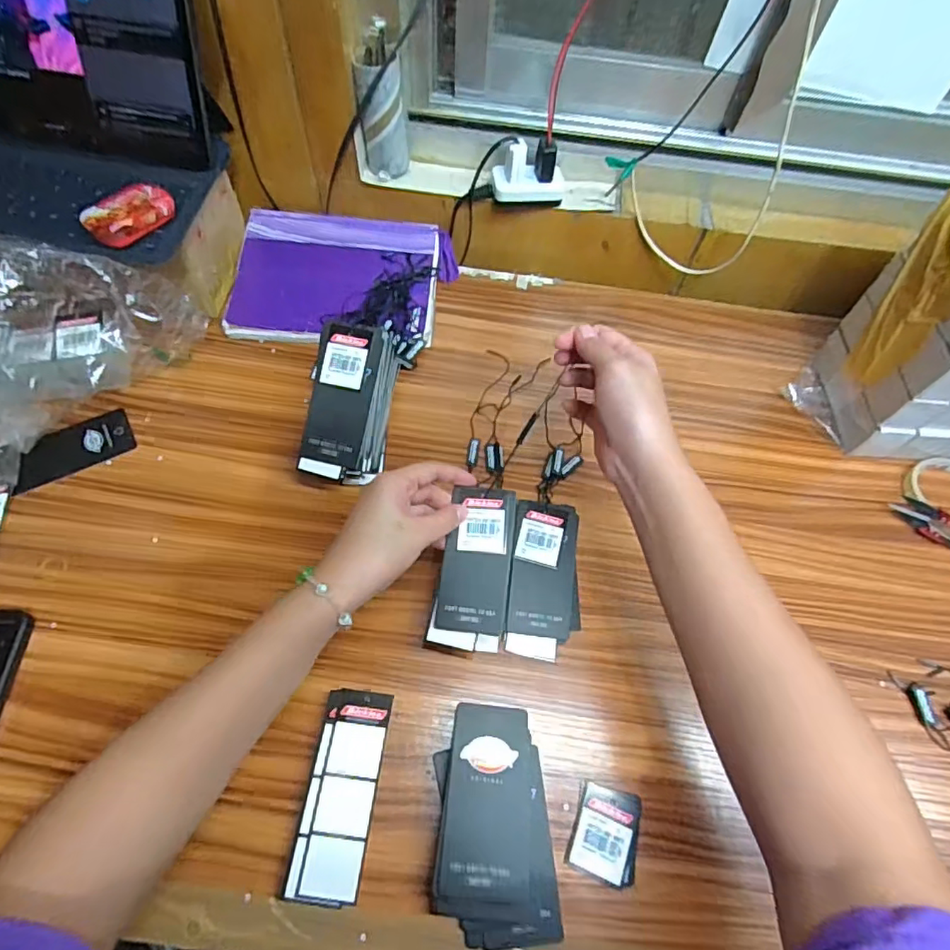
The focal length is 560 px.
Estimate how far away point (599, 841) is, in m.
0.36
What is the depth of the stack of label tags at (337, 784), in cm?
36.8
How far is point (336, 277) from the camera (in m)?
0.57
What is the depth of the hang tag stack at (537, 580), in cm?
44.5
